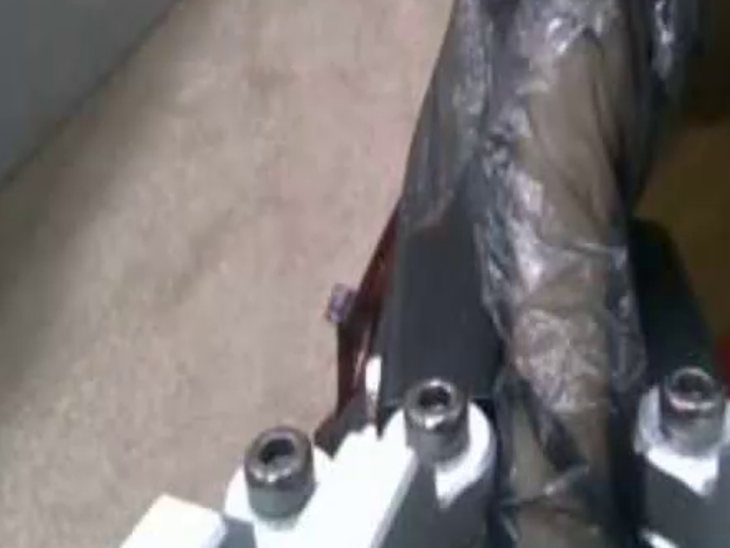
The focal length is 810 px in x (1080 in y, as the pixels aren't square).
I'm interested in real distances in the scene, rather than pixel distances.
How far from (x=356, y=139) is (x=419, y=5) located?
0.565 feet

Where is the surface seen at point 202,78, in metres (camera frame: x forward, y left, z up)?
(0.907, 0.178, 0.163)

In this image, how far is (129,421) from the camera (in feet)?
2.221

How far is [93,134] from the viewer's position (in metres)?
0.881

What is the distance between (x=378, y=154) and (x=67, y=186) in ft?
1.025

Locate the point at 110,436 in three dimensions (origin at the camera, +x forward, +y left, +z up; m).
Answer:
(0.671, 0.199, -0.095)

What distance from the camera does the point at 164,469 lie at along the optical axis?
654mm

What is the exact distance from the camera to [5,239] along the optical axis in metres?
0.797

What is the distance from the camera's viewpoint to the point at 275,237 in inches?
30.00

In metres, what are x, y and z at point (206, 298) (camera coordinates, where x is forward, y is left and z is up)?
(0.736, 0.139, -0.015)

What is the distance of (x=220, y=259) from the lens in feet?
2.492

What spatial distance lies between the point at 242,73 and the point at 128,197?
16.9cm

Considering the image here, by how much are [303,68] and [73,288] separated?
29.4 centimetres

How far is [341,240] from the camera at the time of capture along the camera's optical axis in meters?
0.744

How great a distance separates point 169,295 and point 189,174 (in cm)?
12.8

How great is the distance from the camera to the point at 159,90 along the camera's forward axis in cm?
91.4

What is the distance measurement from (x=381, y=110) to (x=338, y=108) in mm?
47

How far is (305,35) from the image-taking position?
3.003ft
